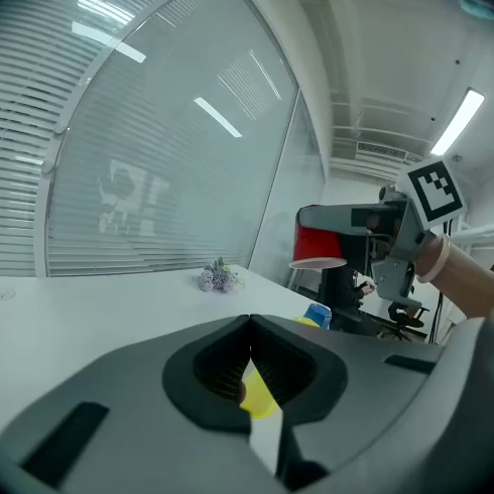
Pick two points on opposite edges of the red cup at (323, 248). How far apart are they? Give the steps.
Physical size ≈ 5.6 cm
Edges: (294, 245), (342, 251)
Size in pixels = √((342 - 294)² + (251 - 245)²) = 48 px
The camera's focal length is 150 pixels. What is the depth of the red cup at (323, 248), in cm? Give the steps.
Depth = focal length · physical size / size in pixels = 150 · 5.6 / 48 = 17.5 cm
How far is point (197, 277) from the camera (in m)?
0.597
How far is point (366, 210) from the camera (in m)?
0.129
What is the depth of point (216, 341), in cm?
7.1
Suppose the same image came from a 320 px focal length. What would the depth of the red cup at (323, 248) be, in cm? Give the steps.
Depth = focal length · physical size / size in pixels = 320 · 5.6 / 48 = 37.3 cm
